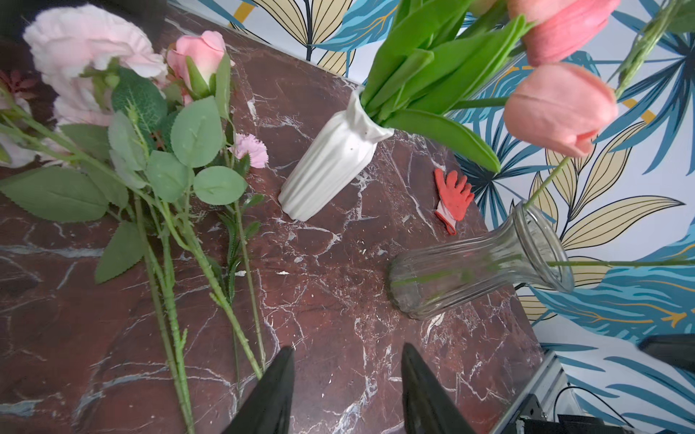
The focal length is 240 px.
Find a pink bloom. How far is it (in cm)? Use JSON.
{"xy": [561, 106], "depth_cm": 11.4}
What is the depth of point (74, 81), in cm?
17.6
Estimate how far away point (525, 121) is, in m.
0.126
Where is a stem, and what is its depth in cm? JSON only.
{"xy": [242, 234], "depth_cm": 26.5}
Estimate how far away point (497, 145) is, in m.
0.758
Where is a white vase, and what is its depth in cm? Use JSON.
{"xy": [338, 154], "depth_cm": 24.2}
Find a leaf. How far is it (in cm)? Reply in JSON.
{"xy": [124, 250], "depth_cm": 22.4}
